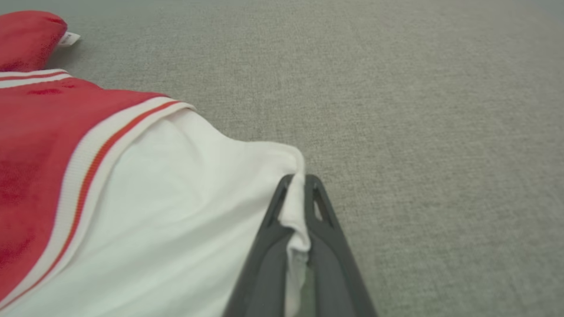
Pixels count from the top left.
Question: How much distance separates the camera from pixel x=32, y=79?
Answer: Pixel x=32, y=79 sits about 17.2 cm away.

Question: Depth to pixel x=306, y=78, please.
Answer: Maybe 18.2 cm.

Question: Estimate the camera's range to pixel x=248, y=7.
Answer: It's 27.7 cm away.

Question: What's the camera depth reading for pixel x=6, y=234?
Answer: It's 10.6 cm away.

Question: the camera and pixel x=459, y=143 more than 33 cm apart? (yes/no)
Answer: No

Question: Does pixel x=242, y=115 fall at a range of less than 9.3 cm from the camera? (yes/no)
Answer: No

